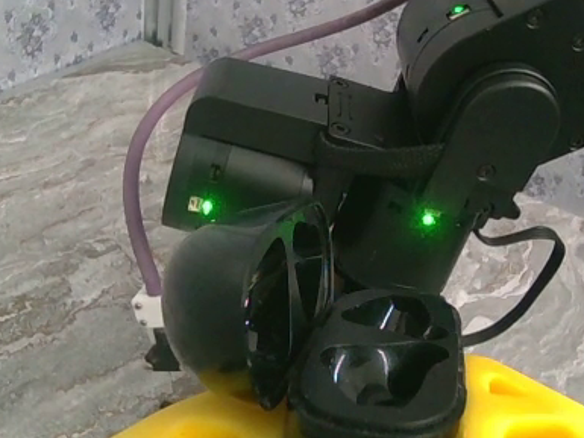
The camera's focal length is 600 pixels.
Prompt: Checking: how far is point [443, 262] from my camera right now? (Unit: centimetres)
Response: Around 21.1 cm.

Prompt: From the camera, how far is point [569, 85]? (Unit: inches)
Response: About 6.8 in from the camera.

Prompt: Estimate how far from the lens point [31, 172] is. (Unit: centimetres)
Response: 53.1 cm, roughly.

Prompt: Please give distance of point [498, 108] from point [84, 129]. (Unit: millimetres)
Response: About 505 mm, straight-line.

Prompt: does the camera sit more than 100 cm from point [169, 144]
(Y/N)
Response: N

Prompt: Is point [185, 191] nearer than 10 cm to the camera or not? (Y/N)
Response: N

